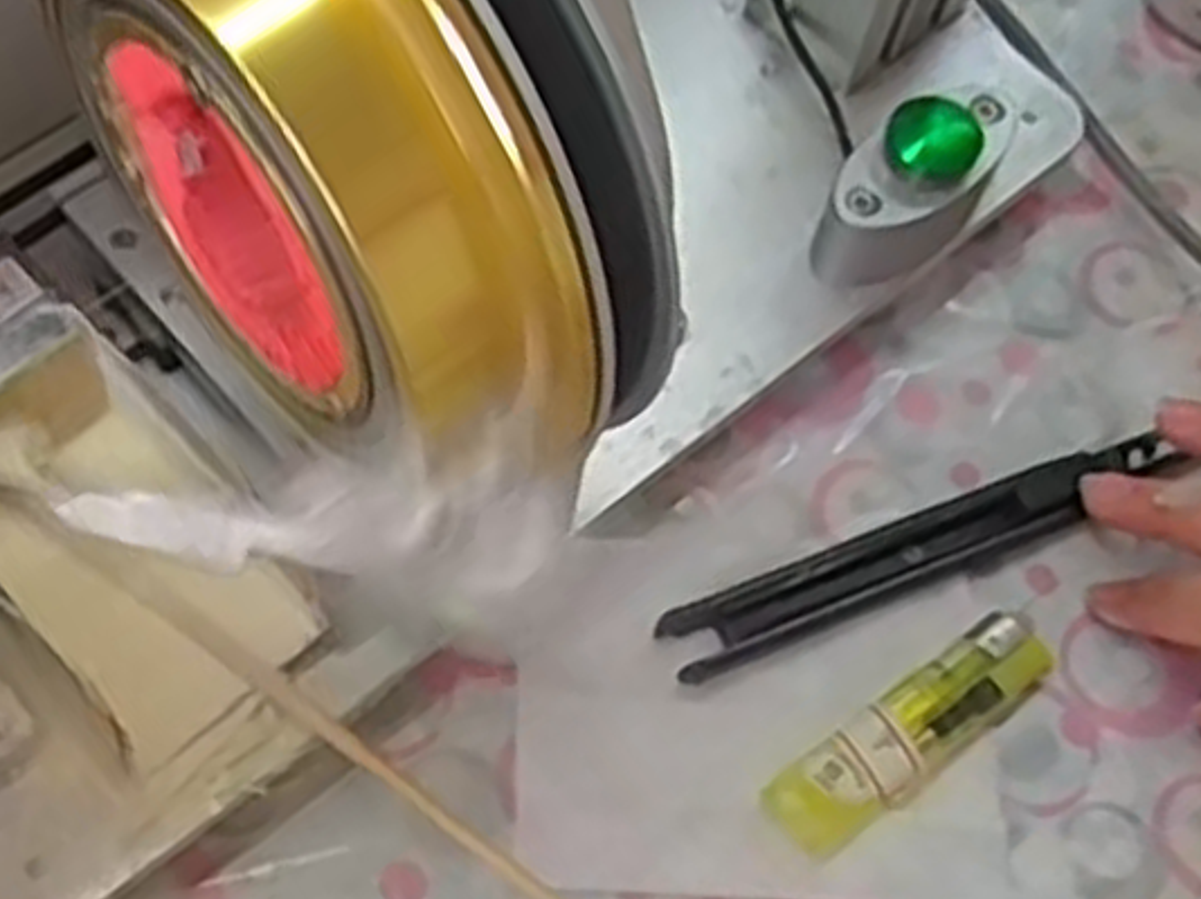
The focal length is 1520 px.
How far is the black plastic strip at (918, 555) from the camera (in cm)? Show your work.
Edges: (684, 667), (1187, 456)
Real size ≈ 13.5 cm
Size in the image = sqrt((1187 - 684)^2 + (667 - 456)^2) = 545 px
Distance from the camera = focal length * real size / size in the image = 1520 * 13.5 / 545 = 37.7 cm
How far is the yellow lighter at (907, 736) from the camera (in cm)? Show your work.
Edges: (784, 833), (1040, 637)
Real size ≈ 7.5 cm
Size in the image = sqrt((1040 - 784)^2 + (833 - 637)^2) = 322 px
Distance from the camera = focal length * real size / size in the image = 1520 * 7.5 / 322 = 35.4 cm
